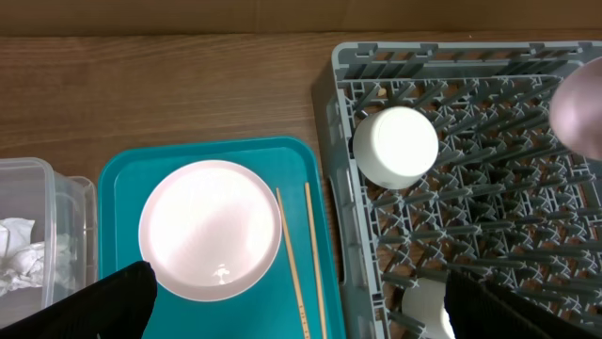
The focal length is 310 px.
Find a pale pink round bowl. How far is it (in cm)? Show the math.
Pixel: (210, 231)
Opposite edges: (174, 171), (247, 288)
Size in pixels = sqrt((247 - 174)^2 + (288 - 171)^2) = 138 px
Actual size ≈ 18.9 cm
Depth = focal length * actual size / size in pixels = 310 * 18.9 / 138 = 42.5 cm
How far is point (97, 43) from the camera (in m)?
0.465
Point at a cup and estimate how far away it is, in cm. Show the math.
Pixel: (396, 140)
Opposite edges: (364, 174), (425, 117)
Size in pixels = sqrt((425 - 364)^2 + (174 - 117)^2) = 83 px
Actual size ≈ 11.3 cm
Depth = focal length * actual size / size in pixels = 310 * 11.3 / 83 = 42.2 cm
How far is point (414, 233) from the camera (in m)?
0.460
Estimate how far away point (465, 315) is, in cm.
8.5
